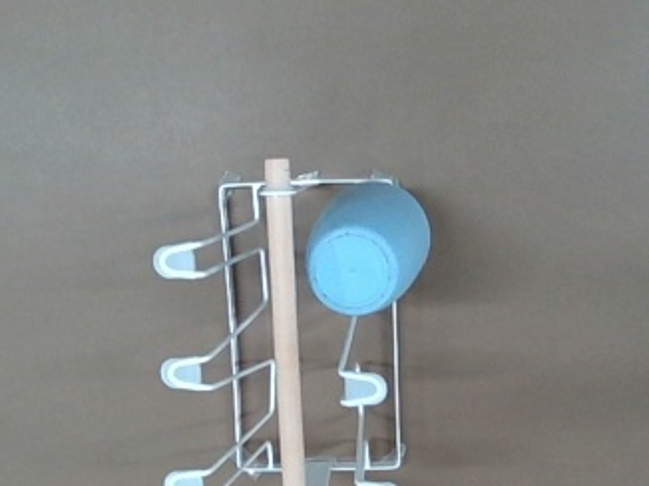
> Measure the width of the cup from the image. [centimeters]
6.7
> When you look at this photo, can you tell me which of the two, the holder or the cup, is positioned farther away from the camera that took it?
holder
